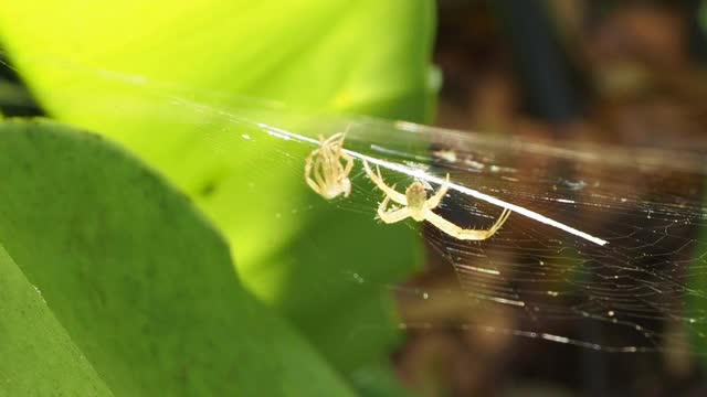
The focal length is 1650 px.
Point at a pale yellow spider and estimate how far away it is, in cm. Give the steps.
Pixel: (425, 207)
Opposite edges: (366, 172), (493, 234)
Apparent span = sqrt((493 - 366)**2 + (234 - 172)**2) = 141 px
Real span ~ 1.4 cm
Distance = focal length * real span / apparent span = 1650 * 1.4 / 141 = 16.4 cm
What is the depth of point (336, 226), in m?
0.176
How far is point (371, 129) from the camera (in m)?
0.176
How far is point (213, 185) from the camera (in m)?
0.162
